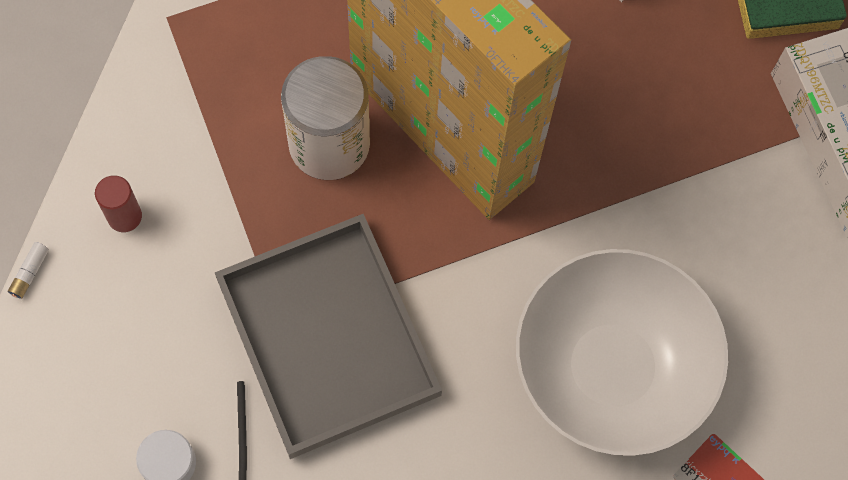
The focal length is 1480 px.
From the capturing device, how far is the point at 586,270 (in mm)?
1283

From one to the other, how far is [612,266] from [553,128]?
0.15 metres

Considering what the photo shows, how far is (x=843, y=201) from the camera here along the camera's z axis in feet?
4.33

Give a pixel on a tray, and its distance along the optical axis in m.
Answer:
[327, 335], 1.292 m

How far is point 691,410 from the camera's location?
4.104 feet

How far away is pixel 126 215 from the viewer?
50.75 inches

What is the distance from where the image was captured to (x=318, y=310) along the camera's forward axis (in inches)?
51.15

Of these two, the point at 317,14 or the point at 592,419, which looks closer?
the point at 592,419

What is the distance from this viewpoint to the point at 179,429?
1.27 m

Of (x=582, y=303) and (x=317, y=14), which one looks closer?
(x=582, y=303)

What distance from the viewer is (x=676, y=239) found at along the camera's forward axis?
4.381 ft

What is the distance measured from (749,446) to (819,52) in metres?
0.36

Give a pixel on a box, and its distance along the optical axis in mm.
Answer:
(465,85), 1146 mm

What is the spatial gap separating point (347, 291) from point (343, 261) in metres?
0.03

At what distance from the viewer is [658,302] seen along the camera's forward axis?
4.247 ft

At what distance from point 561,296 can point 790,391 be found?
0.22m

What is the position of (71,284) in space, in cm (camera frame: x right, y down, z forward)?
(-31.1, 3.9, 130.8)

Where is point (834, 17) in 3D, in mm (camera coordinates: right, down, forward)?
(383, -207, 1381)
